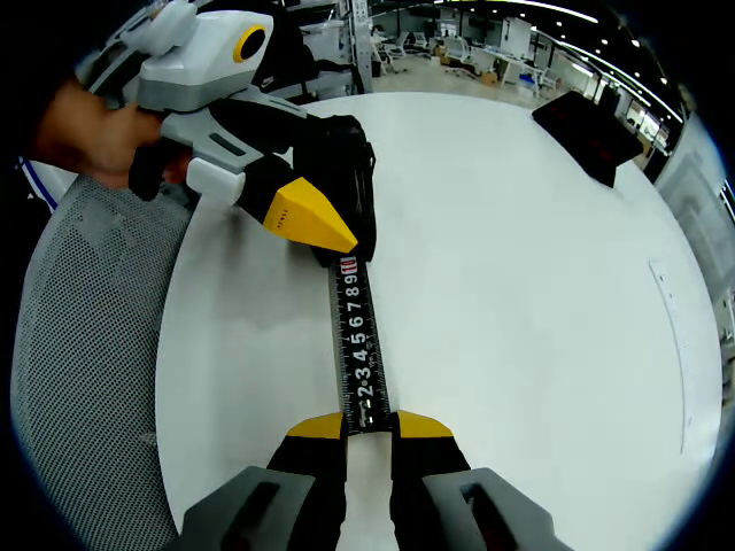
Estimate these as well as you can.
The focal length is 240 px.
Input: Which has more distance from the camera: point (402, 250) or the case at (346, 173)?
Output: point (402, 250)
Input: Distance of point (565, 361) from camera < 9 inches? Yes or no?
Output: yes
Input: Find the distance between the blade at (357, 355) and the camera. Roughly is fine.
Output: approx. 5 inches
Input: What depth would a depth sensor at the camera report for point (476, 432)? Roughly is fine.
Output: approx. 4 inches
